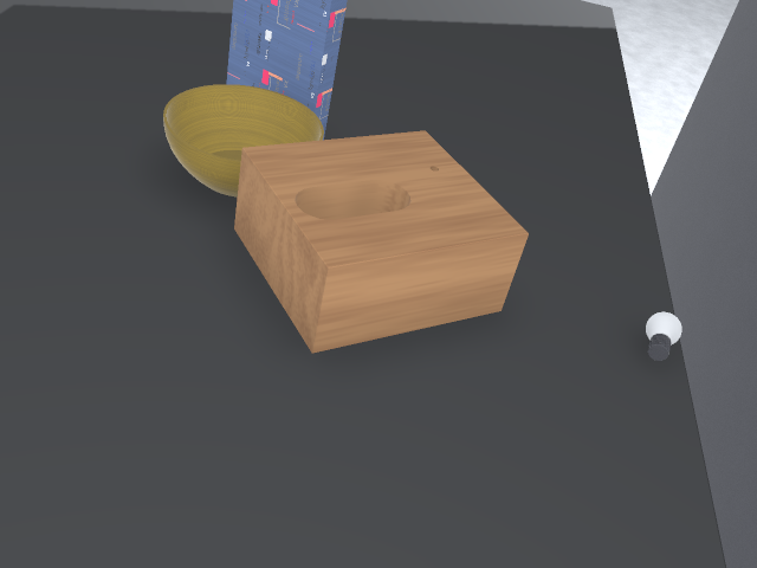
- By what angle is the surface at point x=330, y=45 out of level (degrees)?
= 89
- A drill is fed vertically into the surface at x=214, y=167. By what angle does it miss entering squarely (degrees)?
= 77
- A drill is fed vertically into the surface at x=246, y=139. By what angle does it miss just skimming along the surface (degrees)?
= 43
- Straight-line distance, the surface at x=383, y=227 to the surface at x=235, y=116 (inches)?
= 9.0
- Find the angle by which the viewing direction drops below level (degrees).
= 37
